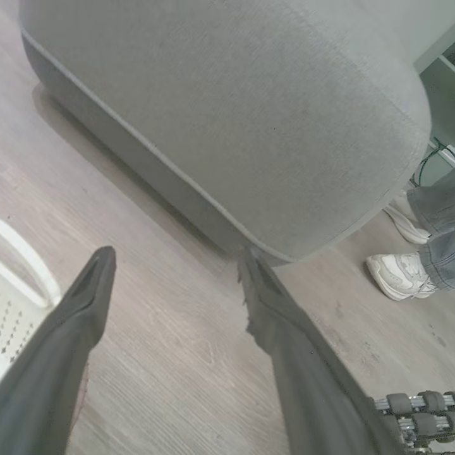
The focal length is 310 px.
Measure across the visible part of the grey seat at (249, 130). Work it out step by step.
Real span ≈ 45.3 cm
Opposite edges: (91, 130), (429, 130)
Apparent span = 429 − 91 = 338 px
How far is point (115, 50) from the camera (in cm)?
39.1
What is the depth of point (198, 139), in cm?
39.8
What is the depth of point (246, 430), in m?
0.39
